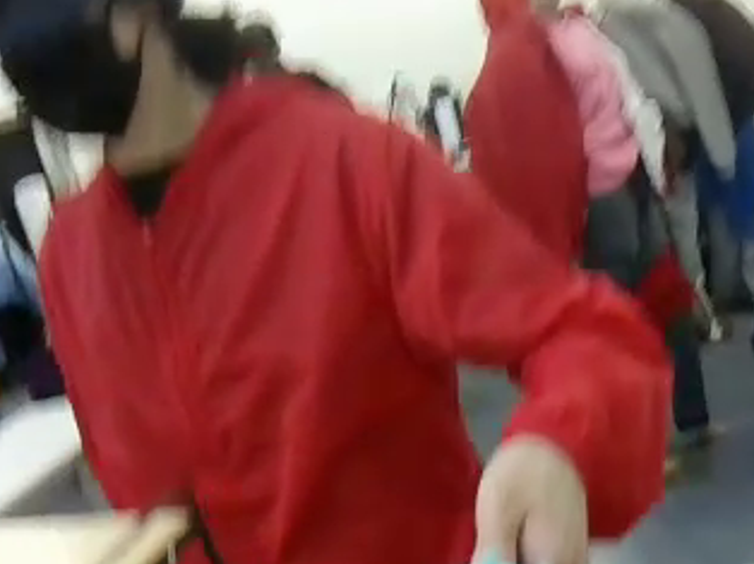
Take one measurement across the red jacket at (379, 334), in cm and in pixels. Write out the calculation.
Physical span ≈ 37.5 cm
Edges: (197, 497), (507, 221)
Span in pixels = √((507 - 197)² + (497 - 221)²) = 415 px
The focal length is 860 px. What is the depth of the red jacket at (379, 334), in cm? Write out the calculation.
Depth = focal length × physical span / span in pixels = 860 × 37.5 / 415 = 77.7 cm
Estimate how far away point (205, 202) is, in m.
0.717
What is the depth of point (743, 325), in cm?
338.5
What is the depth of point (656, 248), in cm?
243.0
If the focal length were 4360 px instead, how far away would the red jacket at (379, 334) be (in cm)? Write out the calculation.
Depth = focal length × physical span / span in pixels = 4360 × 37.5 / 415 = 394.0 cm
